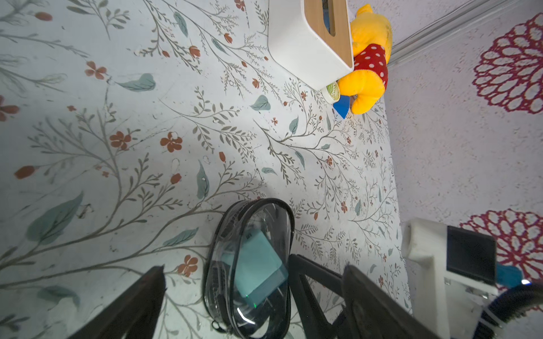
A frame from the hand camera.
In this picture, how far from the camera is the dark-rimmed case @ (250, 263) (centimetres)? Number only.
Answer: 14.4
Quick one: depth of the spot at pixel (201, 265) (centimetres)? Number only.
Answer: 15.3
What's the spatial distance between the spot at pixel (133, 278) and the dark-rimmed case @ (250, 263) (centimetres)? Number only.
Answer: 7.8
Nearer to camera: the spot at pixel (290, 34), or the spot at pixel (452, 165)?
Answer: spot at pixel (290, 34)
